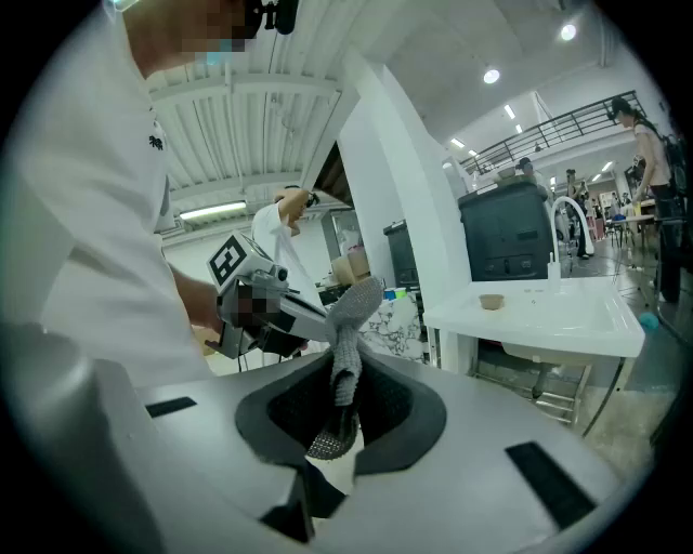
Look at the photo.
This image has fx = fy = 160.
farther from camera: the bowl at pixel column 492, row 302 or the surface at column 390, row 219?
the surface at column 390, row 219
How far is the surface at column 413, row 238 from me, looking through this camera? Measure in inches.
34.8 in
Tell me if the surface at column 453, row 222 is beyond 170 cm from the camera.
no
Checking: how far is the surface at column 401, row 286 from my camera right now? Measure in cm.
152.0 cm
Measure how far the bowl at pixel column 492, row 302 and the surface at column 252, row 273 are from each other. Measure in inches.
33.4 in
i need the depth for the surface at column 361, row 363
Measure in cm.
8.9 cm
